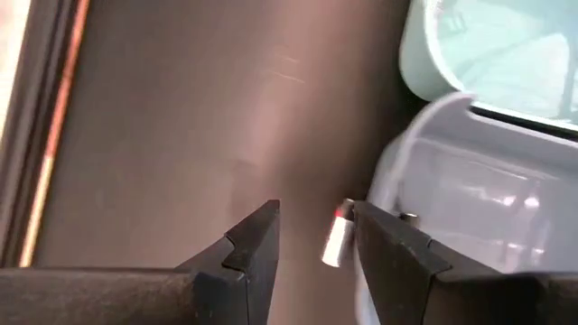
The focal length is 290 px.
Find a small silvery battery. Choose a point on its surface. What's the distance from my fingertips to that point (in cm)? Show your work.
Where the fingertips would meet: at (318, 216), depth ≈ 11.0 cm
Small silvery battery: at (338, 240), depth ≈ 22.5 cm
Forward = object depth − fingertip depth = 22.5 − 11.0 = 11.5 cm
Right of the fingertips ≈ 2.6 cm
Down from the fingertips ≈ 3.9 cm
Straight-line distance = √(forward² + right² + down²) = √(11.5² + 2.6² + 3.9²) = 12.4 cm
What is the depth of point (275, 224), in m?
0.089
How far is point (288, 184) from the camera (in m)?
0.228
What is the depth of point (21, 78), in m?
0.209
